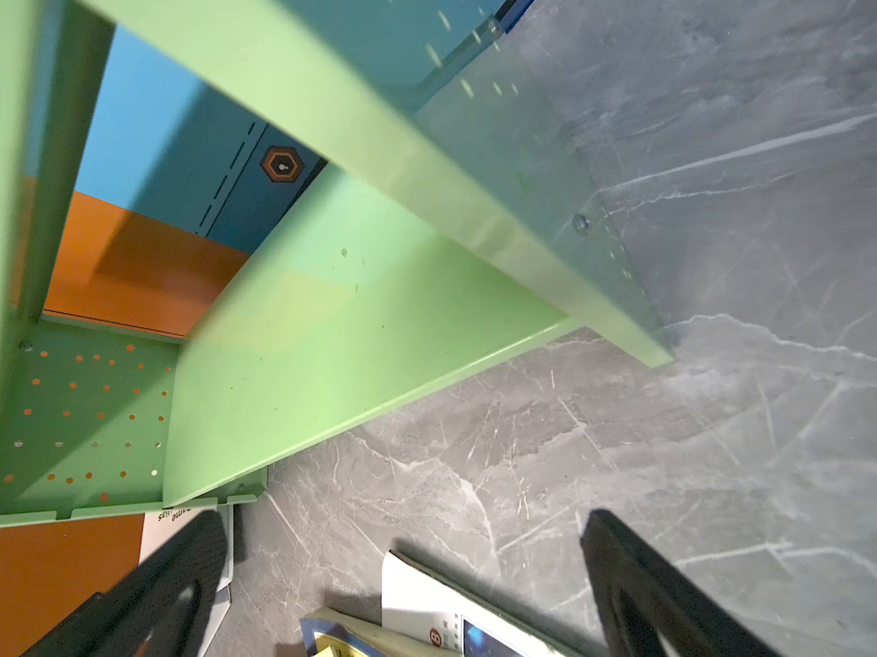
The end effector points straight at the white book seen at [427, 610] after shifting 0.02 m to the right and 0.22 m down.
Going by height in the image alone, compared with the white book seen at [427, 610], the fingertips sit higher.
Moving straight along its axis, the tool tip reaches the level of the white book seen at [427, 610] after 0.09 m.
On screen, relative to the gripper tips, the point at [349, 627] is lower.
